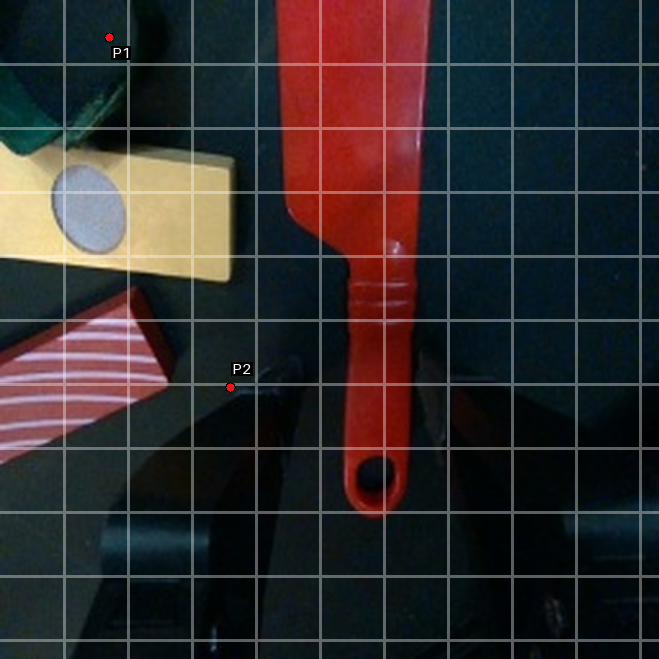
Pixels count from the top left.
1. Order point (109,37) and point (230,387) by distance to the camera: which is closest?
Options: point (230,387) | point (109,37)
point (109,37)
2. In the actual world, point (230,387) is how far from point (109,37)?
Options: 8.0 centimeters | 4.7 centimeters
8.0 centimeters
